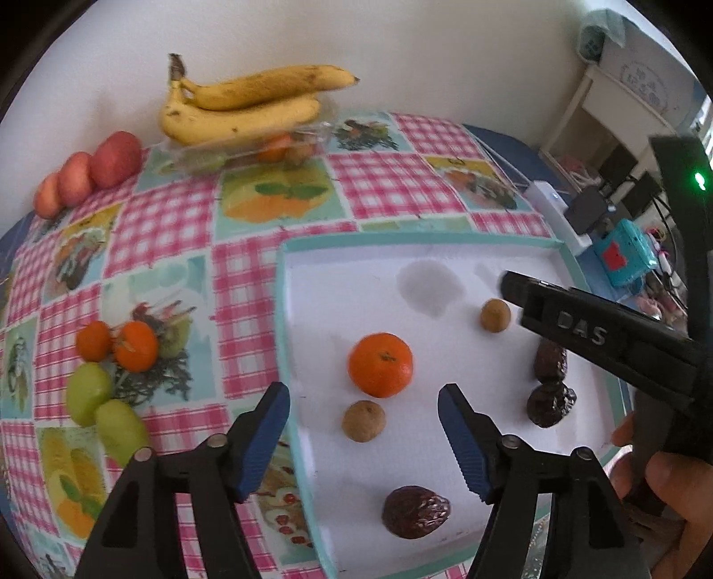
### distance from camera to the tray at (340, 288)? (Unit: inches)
Its depth is about 7.9 in.

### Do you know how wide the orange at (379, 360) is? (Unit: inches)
The orange at (379, 360): about 1.5 in.

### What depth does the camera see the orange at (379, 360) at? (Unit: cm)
Its depth is about 14.9 cm.

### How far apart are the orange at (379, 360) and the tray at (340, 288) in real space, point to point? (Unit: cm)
It's about 7.3 cm.

